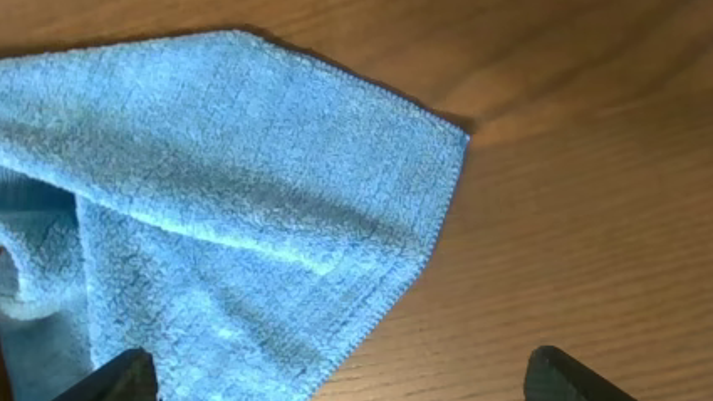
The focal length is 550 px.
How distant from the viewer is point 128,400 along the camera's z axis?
84 mm

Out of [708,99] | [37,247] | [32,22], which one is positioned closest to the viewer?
[708,99]

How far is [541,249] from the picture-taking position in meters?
0.243

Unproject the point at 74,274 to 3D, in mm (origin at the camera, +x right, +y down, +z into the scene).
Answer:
(-143, 37, 270)

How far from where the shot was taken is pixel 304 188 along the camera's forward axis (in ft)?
0.853

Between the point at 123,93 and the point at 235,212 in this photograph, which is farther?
the point at 123,93

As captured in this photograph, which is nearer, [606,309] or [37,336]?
[606,309]

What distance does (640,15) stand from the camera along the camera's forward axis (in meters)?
0.241

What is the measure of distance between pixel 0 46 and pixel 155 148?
12.6 centimetres

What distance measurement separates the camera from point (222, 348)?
262 millimetres

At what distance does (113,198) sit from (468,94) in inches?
6.97

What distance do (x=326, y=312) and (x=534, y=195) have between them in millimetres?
108

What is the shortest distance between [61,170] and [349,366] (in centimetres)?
17.0

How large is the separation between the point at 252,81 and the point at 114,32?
3.47 inches

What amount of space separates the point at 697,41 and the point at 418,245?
148mm

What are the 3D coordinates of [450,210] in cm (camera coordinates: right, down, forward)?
(4.3, 0.5, 25.2)

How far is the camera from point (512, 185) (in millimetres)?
247

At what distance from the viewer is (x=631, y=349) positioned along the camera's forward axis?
0.766ft

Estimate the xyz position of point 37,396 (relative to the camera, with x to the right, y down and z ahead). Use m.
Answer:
(-0.167, 0.103, 0.278)

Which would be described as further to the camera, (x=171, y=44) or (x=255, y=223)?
(x=171, y=44)

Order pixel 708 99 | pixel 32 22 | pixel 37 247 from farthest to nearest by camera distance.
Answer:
pixel 32 22 → pixel 37 247 → pixel 708 99

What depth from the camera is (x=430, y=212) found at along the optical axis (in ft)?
0.818

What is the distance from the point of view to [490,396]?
243mm
